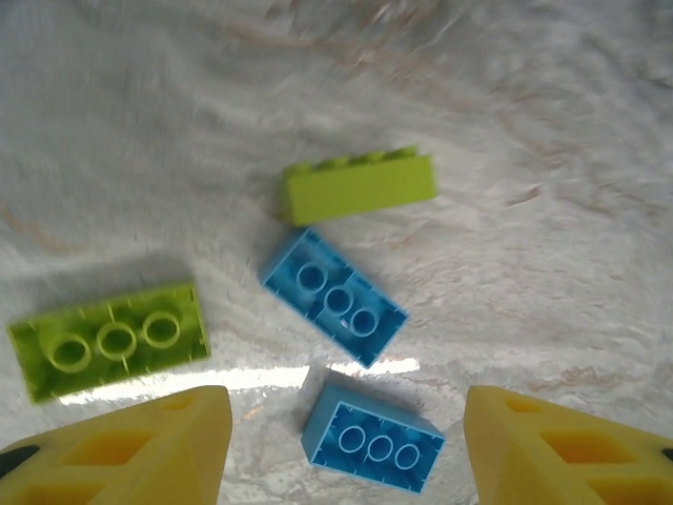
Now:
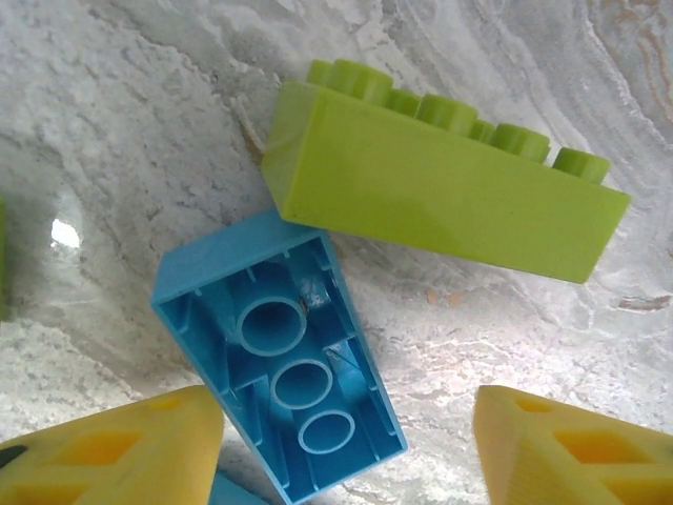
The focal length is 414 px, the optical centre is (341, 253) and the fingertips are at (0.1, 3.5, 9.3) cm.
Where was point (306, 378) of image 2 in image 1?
[340, 300]
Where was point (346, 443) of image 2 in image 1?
[377, 327]
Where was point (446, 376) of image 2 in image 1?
[429, 286]
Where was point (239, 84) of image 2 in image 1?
[258, 192]
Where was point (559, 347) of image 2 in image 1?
[489, 243]
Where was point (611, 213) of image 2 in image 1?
[426, 165]
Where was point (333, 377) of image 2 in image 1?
[354, 295]
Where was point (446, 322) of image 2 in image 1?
[410, 256]
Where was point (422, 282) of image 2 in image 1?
[383, 240]
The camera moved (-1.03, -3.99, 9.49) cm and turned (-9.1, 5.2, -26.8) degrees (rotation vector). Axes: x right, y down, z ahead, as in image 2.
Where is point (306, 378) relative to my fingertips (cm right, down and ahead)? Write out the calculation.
In image 1: (340, 300)
Lens distortion: small
Corrected for the turn = (340, 300) rotated by (9.1, -5.2, 26.8) degrees = (298, 222)
Shift in y = 222 − 378 = -156 px
Pixels from centre = 222 − 253 = -31 px
Depth = (focal length × move down − pixels from centre × move ahead) ÷ shift = (414 × (-3.99) − (-31) × 9.49) ÷ (-156) = (-1651.86 − (-294.19)) ÷ (-156) = -1357.67 ÷ (-156) = 8.7 cm
Right of the camera = (x − centre x) × depth ÷ focal length = (306 − 341) × 8.7 ÷ 414 = -0.7 cm
Down from the camera = (y − centre y) × depth ÷ focal length = (378 − 253) × 8.7 ÷ 414 = 2.6 cm
Offset = (right, down, depth) − fingertips = (-0.7, 2.6, 8.7) − (0.1, 3.5, 9.3) = (-0.8, -0.9, -0.6) cm
Between the fingers? maybe
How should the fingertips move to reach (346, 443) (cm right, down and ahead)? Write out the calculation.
In image 1: (377, 327)
Lens distortion: small
Corrected for the turn = (377, 327) rotated by (9.1, -5.2, 26.8) degrees = (319, 262)
Shift in y = 262 − 443 = -181 px
Pixels from centre = 262 − 253 = 9 px
Depth = (focal length × move down − pixels from centre × move ahead) ÷ shift = (414 × (-3.99) − 9 × 9.49) ÷ (-181) = (-1651.86 − 85.41) ÷ (-181) = -1737.27 ÷ (-181) = 9.6 cm
Right of the camera = (x − centre x) × depth ÷ focal length = (346 − 341) × 9.6 ÷ 414 = 0.1 cm
Down from the camera = (y − centre y) × depth ÷ focal length = (443 − 253) × 9.6 ÷ 414 = 4.4 cm
Offset = (right, down, depth) − fingertips = (0.1, 4.4, 9.6) − (0.1, 3.5, 9.3) = (0.0, 0.9, 0.3) cm
Between the fingers? yes
